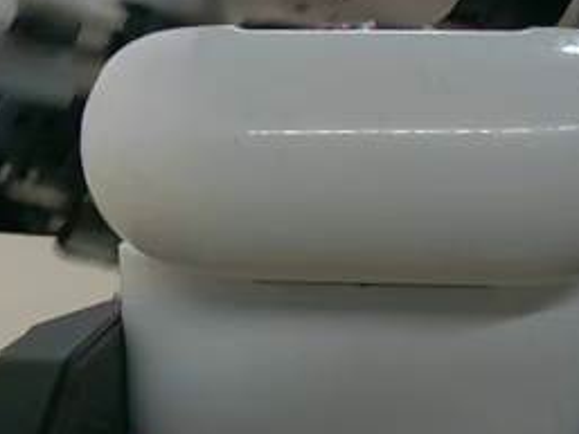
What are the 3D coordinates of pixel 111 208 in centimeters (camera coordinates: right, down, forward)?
(-1.6, -0.1, 8.3)

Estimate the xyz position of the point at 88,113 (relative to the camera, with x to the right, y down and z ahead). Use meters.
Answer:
(-0.019, -0.010, 0.085)

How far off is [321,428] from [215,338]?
0.014m

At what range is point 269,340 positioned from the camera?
8.6cm

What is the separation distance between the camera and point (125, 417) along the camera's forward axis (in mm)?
90

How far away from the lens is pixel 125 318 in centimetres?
9.1

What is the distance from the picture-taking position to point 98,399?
83mm

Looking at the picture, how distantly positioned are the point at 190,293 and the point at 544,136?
36 millimetres

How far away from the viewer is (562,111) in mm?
77

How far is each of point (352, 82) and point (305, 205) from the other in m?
0.012

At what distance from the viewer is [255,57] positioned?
0.083 metres

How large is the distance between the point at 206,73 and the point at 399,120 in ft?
0.060

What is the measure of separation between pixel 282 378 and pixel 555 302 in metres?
0.027

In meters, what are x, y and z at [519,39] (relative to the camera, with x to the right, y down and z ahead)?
(0.021, -0.016, 0.082)

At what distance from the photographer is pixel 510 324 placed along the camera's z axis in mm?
83

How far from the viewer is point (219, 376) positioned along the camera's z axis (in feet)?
0.283

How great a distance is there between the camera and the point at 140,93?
0.270ft
